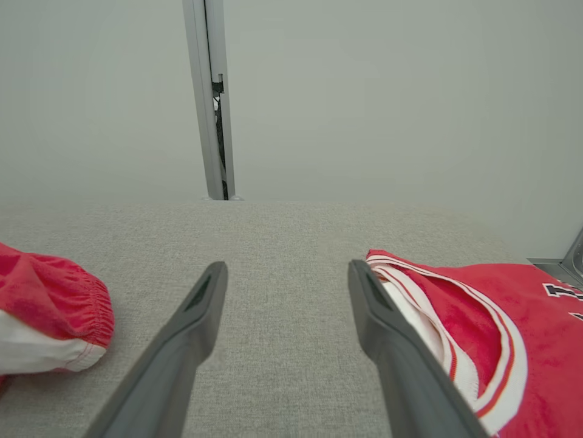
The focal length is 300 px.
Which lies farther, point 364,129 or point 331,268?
point 364,129

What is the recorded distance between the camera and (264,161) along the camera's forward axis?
0.658 meters

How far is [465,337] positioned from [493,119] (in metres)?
0.591

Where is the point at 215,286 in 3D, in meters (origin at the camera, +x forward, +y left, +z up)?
(0.091, 0.023, -0.020)

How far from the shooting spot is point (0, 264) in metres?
0.158

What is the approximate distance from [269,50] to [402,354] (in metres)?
0.583

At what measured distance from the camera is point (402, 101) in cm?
59.8

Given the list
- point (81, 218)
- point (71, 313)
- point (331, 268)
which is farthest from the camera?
point (81, 218)

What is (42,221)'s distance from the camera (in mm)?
339

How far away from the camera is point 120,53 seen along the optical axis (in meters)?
0.521

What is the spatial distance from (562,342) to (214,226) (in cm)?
31.2

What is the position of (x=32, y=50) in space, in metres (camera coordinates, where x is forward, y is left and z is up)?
(0.506, 0.466, 0.303)

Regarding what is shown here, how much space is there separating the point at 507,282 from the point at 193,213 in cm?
32.8

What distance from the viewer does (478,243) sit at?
0.356 meters

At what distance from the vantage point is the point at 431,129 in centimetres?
63.0

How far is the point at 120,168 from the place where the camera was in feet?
2.071

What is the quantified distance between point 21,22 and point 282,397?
71.1 centimetres

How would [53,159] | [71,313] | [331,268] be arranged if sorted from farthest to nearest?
[53,159], [331,268], [71,313]

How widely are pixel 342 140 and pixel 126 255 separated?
484mm

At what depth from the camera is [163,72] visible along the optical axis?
0.544 metres

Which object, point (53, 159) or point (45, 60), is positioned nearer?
point (45, 60)

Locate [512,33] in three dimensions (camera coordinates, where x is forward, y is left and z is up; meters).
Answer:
(0.540, -0.401, 0.336)

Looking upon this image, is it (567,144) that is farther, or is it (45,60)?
(567,144)
